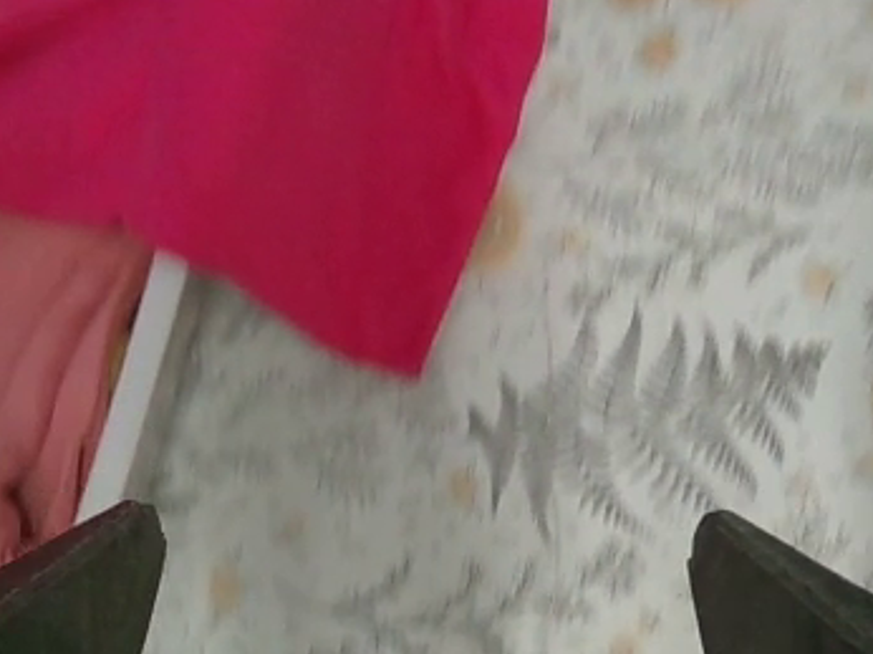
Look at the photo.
The rack at (142, 392) lies ahead of the gripper tips, along the gripper axis, by 5.9 in.
With the gripper as reference, the rack at (142, 392) sits to the left.
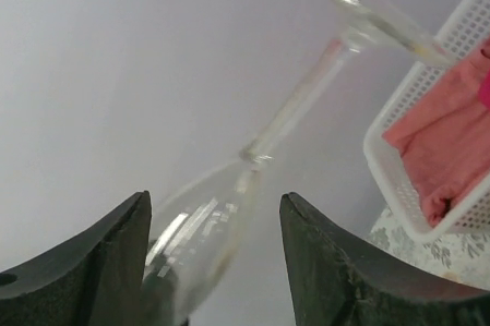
The bowl at (198, 239) lies ahead of the gripper tips, along the gripper axis, by 0.5 in.
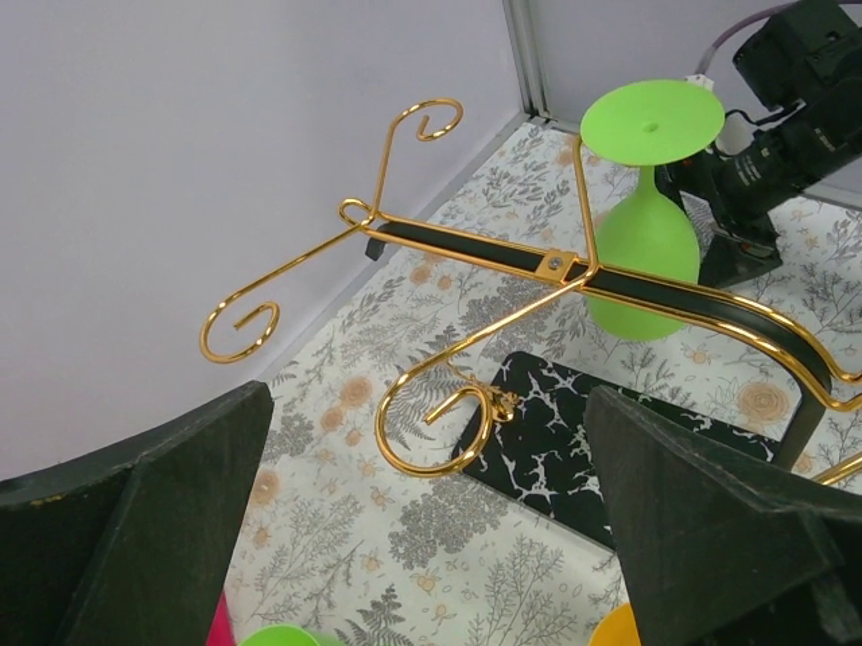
The rack at (472, 245) lies ahead of the gripper tips, along the gripper axis, by 5.9 in.
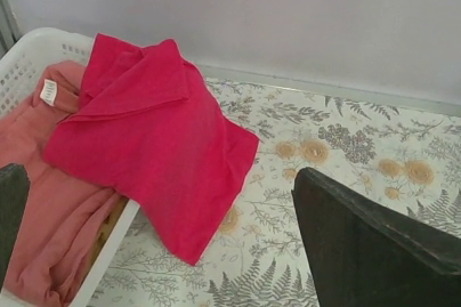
The red cloth at (152, 139) lies ahead of the gripper tips, along the gripper axis, by 9.1 in.
